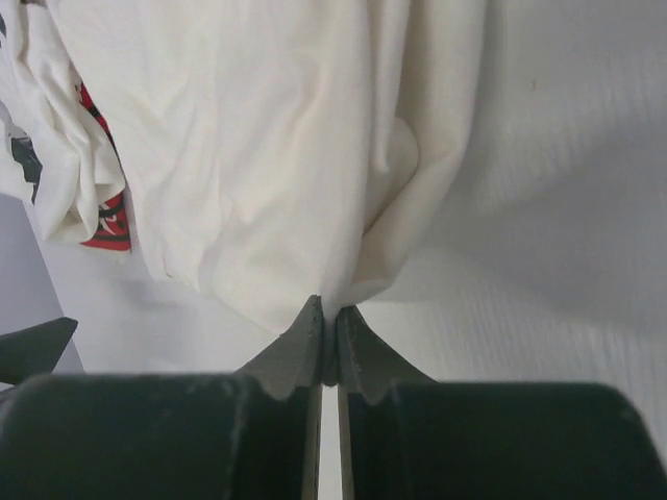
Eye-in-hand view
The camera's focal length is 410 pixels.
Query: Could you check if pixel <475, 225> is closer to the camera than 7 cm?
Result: No
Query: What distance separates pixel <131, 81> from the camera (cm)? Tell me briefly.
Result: The distance from the camera to pixel <131, 81> is 26.8 cm.
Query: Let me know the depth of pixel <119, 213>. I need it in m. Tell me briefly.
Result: Relative to the camera, pixel <119, 213> sits at a depth of 0.377 m.
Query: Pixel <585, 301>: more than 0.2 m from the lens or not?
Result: No
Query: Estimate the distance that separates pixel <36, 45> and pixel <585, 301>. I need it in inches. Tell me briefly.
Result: Pixel <36, 45> and pixel <585, 301> sit about 14.7 in from each other.
